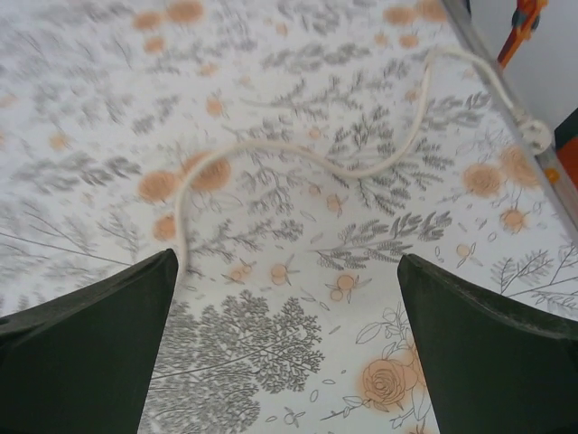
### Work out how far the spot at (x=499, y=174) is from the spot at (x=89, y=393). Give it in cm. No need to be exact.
Approximately 30 cm.

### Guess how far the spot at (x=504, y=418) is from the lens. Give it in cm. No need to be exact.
8 cm or so.

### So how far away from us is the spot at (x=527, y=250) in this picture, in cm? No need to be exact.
Its depth is about 26 cm.

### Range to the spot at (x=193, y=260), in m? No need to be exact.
Approximately 0.26 m.

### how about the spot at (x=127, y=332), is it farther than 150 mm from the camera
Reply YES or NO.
NO

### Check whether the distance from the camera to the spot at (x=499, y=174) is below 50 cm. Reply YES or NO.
YES

